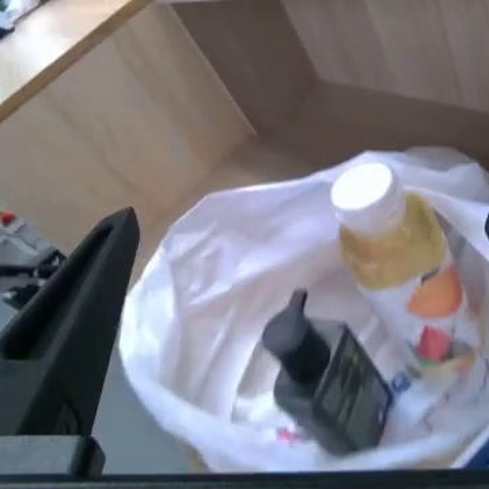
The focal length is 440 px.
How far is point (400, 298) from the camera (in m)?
0.26
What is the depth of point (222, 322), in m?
0.42
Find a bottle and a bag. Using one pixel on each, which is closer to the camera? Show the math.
Bottle: at (332, 393), depth: about 28.7 cm
Bag: at (250, 246), depth: about 41.4 cm
Comparison: 28.7 < 41.4
Closer to the camera: bottle
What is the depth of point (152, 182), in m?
0.67
